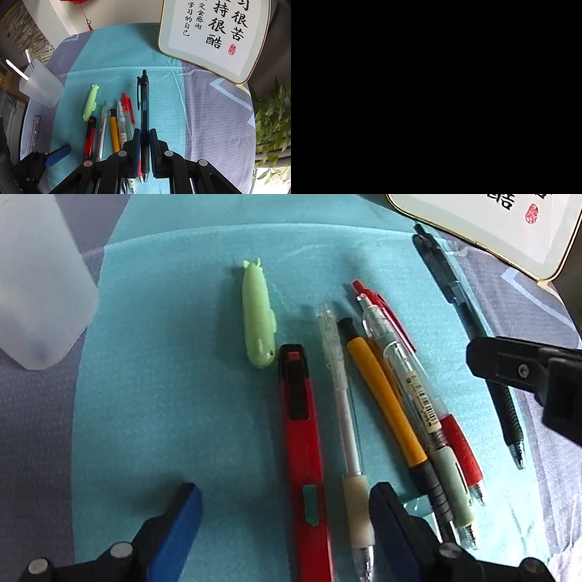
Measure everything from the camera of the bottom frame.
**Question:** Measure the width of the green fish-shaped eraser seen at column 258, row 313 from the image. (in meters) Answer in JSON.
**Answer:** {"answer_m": 0.015}

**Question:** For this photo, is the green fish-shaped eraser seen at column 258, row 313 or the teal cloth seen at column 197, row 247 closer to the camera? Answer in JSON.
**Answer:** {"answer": "green fish-shaped eraser"}

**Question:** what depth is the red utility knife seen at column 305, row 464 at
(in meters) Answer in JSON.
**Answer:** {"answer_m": 0.125}

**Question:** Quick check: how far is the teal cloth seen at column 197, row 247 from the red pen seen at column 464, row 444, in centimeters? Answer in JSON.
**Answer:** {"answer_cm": 18.9}

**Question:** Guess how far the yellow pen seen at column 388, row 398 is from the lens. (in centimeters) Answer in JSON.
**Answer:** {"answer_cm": 14.1}

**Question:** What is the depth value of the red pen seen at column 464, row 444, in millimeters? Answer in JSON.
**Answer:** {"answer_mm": 134}

